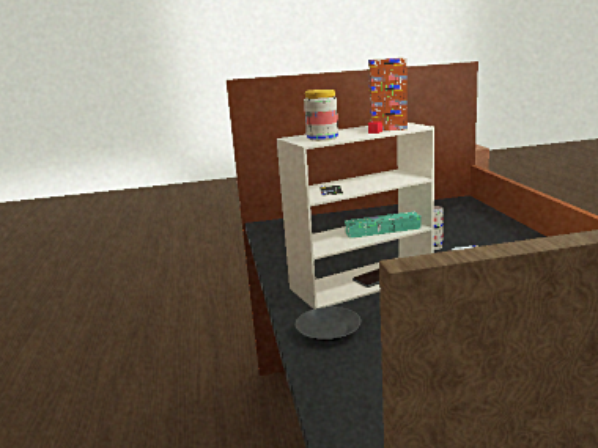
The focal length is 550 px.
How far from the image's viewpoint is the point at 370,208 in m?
2.18

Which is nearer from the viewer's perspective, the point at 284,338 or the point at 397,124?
the point at 284,338

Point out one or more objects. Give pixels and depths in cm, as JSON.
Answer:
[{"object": "plate", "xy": [328, 323], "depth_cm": 130.9}, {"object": "jar", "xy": [321, 115], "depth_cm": 129.0}, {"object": "box", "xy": [389, 93], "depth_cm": 135.9}]

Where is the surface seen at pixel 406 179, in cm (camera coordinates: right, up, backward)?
(28.9, 11.8, -145.0)

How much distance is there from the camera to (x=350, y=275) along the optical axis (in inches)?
61.23

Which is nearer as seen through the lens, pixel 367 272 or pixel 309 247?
pixel 309 247

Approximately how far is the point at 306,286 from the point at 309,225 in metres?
0.18

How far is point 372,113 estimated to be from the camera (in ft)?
4.52

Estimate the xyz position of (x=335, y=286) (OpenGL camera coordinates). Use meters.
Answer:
(0.103, -0.171, -1.493)

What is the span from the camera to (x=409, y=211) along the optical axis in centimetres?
156.0

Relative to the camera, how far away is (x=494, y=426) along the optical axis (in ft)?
1.16

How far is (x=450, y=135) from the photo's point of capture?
2156mm

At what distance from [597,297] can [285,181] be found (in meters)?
1.09

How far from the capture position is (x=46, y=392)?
2.35m

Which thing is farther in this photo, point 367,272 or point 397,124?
point 367,272

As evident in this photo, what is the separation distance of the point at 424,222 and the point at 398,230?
0.09 metres

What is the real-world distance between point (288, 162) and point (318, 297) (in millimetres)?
363

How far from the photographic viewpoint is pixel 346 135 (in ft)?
4.46
